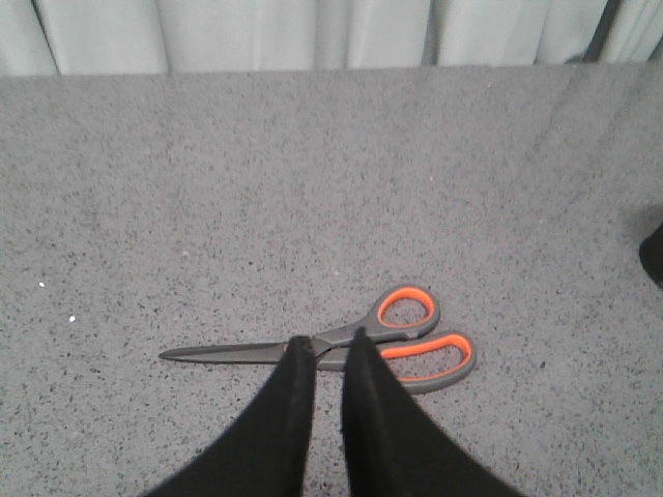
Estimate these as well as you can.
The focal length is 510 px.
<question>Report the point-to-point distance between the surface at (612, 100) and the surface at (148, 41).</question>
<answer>roughly 520 mm</answer>
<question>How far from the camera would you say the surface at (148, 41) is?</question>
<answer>roughly 509 mm</answer>
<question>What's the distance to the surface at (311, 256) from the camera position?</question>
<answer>roughly 390 mm</answer>
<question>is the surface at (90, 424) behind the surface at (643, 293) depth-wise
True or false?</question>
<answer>false</answer>
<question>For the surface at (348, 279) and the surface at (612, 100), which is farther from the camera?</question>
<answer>the surface at (612, 100)</answer>
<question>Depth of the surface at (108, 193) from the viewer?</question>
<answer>roughly 409 mm</answer>
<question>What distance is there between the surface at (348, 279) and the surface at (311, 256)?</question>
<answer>roughly 34 mm</answer>
